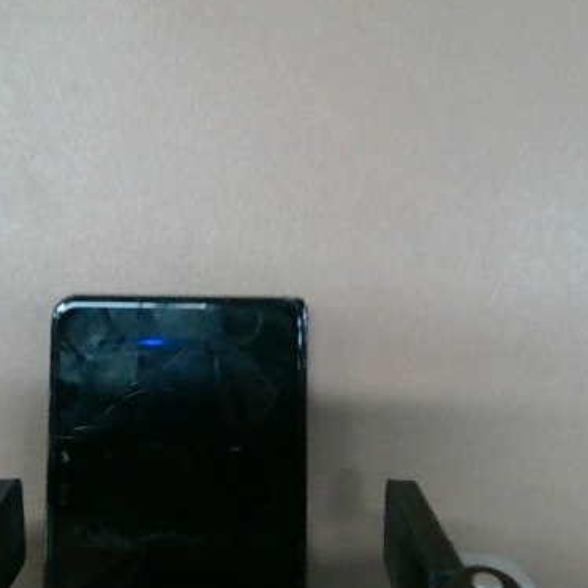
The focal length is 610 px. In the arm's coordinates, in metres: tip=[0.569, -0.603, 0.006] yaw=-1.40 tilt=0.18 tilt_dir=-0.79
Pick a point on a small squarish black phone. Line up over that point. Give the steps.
Small squarish black phone: at (177, 489)
Where the gripper would land: (205, 494)
Error right in the picture ≈ -0.007 m
Error up in the picture ≈ 0.004 m
Picture right, in the arm's axes = (cos(yaw), sin(yaw)) = (cos(-1.40), sin(-1.40)) = (0.170, -0.985)
Picture up, in the arm's axes = (-sin(yaw), cos(yaw)) = (0.985, 0.170)
Move = error right * picture right + error up * picture up = -0.007 * (0.170, -0.985) + 0.004 * (0.985, 0.170) = (0.003, 0.008) m
New position = tip + move = (0.569, -0.603) + (0.003, 0.008) = (0.572, -0.595) m
Length of the move = sqrt(0.003^2 + 0.008^2) = 0.009 m
Already lined up (within 0.02 m)? 0.009 < 0.02, so yes
